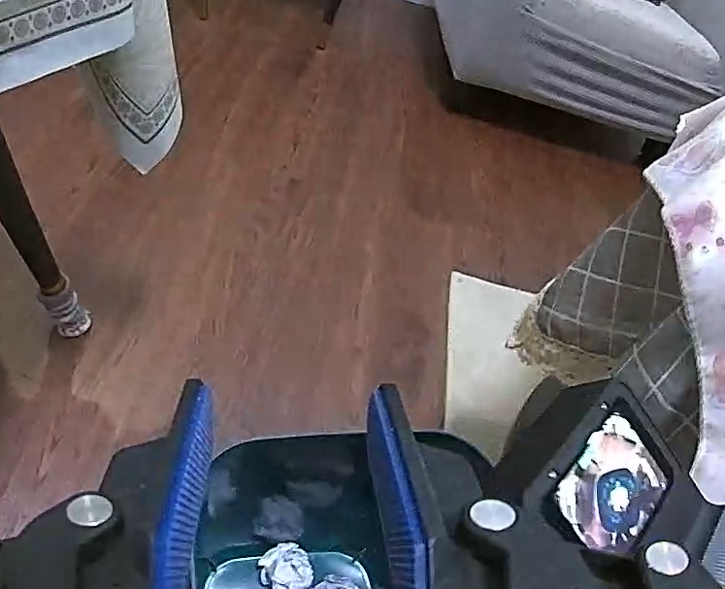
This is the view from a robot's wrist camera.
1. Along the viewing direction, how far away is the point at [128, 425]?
It's roughly 65.0 cm from the lens.
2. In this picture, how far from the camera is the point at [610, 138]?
Around 140.6 cm.
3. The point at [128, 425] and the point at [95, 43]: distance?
~45.7 cm
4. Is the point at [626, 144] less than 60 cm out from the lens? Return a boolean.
false
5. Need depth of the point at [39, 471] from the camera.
Estimated at 57.9 cm.
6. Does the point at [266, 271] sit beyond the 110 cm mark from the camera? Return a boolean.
false
